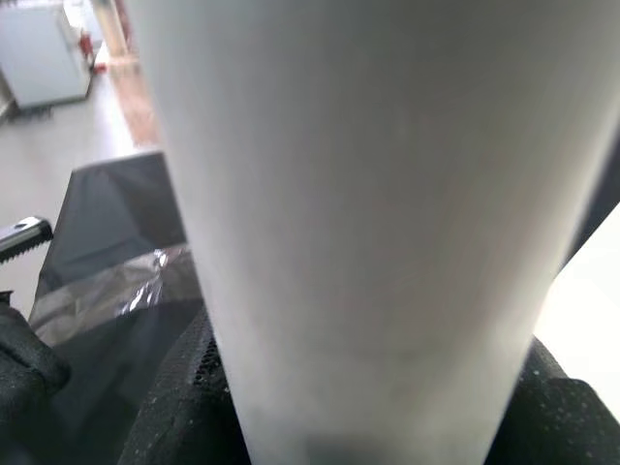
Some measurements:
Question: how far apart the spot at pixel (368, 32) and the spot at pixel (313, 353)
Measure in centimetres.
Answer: Around 4.0 centimetres, point to point.

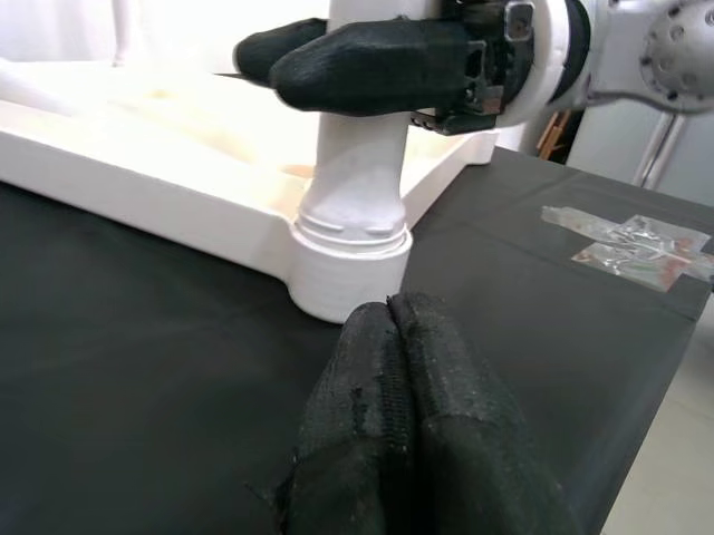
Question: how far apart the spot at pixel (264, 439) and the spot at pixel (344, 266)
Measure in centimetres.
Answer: Around 8.4 centimetres, point to point.

